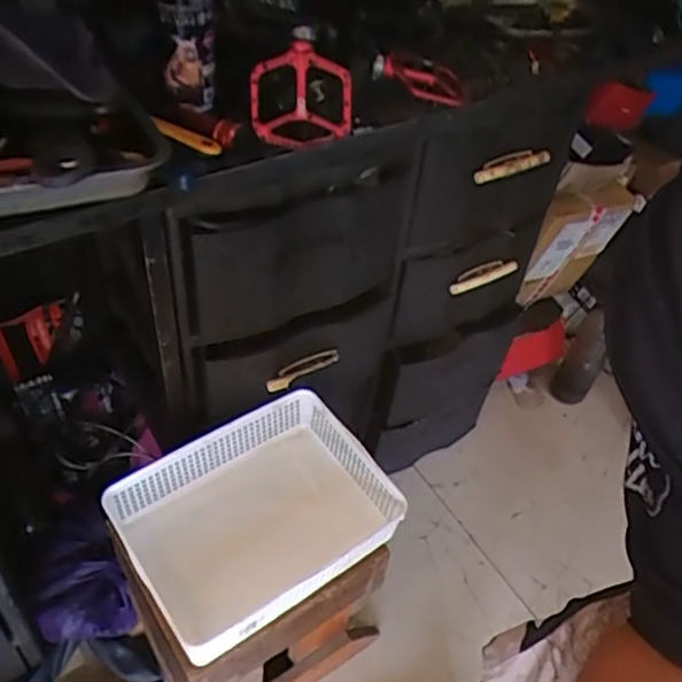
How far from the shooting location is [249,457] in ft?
3.324

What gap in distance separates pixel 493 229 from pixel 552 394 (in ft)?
2.268

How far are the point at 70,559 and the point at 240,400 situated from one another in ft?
1.512

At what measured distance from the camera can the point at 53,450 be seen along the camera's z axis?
1.314 meters

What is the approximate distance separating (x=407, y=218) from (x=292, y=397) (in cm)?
30.3

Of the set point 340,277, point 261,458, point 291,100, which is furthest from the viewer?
point 261,458

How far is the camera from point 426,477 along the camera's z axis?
1492mm

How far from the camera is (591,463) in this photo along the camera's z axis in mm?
1529

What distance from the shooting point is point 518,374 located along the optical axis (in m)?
1.679

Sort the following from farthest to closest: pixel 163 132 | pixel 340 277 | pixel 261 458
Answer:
pixel 261 458 → pixel 340 277 → pixel 163 132

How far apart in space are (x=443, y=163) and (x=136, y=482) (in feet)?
1.943

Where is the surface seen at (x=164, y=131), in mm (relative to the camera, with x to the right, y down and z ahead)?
(-185, -220, 720)

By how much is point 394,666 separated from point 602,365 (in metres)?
0.793

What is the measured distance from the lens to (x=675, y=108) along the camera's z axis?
1.507 meters

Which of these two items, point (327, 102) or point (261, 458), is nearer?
point (327, 102)

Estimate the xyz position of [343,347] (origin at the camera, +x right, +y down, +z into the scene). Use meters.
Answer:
(0.004, 0.009, 1.001)

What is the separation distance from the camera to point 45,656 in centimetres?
113.6

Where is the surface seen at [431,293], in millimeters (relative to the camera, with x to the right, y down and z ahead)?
(148, -78, 1126)

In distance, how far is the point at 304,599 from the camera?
877 millimetres

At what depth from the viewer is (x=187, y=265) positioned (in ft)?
2.555

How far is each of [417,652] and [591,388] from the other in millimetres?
756

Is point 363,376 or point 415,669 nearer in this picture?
point 363,376
